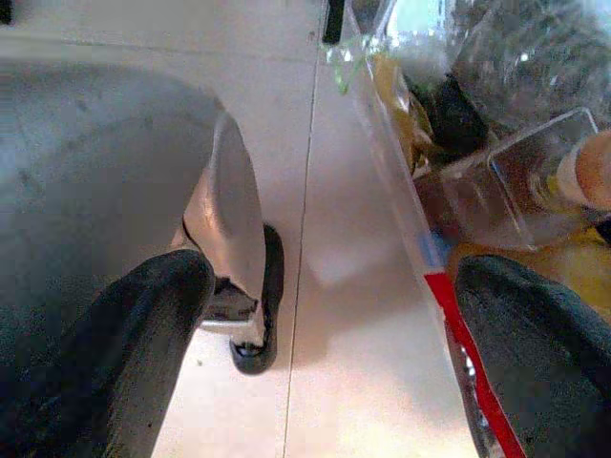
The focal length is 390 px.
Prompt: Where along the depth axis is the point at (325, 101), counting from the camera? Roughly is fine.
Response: Seen from the camera, the point at (325, 101) lies at a depth of 56 cm.

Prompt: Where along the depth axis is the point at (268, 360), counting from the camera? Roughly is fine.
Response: Seen from the camera, the point at (268, 360) lies at a depth of 51 cm.

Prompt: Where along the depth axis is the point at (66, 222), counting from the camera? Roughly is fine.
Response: Seen from the camera, the point at (66, 222) lies at a depth of 9 cm.

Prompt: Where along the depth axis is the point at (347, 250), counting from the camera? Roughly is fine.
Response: Seen from the camera, the point at (347, 250) lies at a depth of 56 cm.

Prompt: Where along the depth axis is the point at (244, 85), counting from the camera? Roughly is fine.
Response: Seen from the camera, the point at (244, 85) lies at a depth of 56 cm.

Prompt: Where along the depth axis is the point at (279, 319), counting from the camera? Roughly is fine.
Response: Seen from the camera, the point at (279, 319) lies at a depth of 55 cm.

